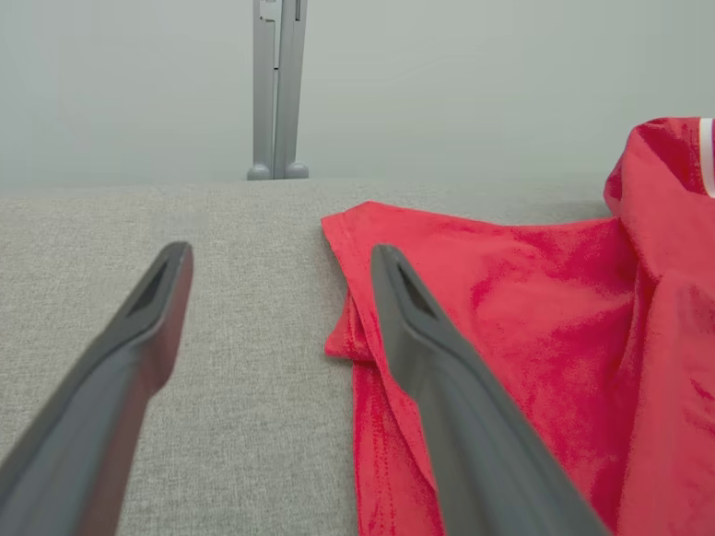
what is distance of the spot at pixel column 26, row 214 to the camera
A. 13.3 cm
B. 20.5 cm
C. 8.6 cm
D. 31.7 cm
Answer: D
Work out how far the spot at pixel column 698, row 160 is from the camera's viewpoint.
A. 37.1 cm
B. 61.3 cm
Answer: A
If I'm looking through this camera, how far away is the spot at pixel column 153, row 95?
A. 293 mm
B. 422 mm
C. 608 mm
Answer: C
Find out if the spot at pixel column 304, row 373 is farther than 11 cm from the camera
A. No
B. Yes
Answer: B
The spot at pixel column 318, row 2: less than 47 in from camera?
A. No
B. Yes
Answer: B
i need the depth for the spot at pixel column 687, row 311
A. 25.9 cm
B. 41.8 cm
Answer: A
